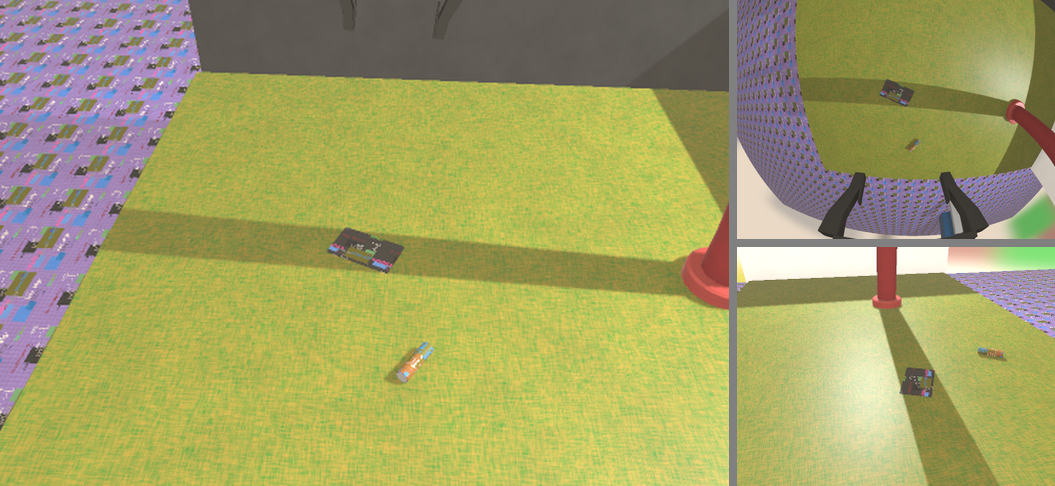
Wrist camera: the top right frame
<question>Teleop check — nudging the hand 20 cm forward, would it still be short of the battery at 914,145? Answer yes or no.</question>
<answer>yes</answer>
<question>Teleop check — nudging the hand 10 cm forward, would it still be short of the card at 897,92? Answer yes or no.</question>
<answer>yes</answer>
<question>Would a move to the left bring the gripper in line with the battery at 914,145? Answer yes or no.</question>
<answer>no</answer>
